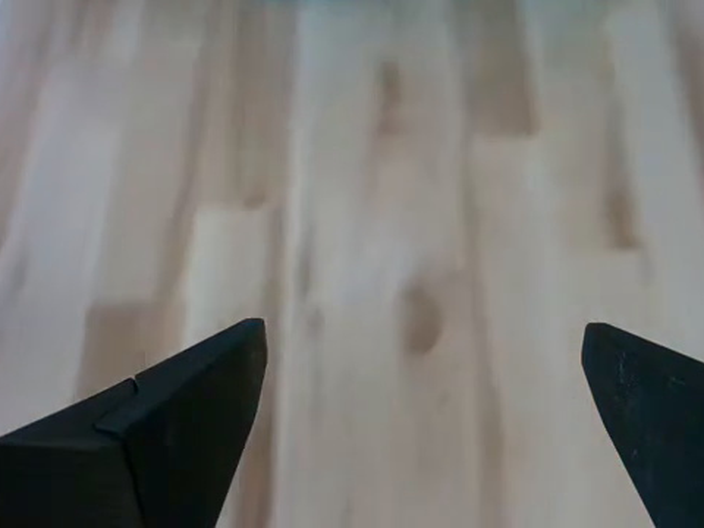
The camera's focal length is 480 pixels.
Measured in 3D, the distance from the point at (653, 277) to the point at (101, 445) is 0.248 metres.
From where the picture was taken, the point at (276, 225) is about 0.236 metres away.
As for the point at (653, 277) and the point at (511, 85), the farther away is the point at (511, 85).
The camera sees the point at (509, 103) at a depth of 0.258 metres.
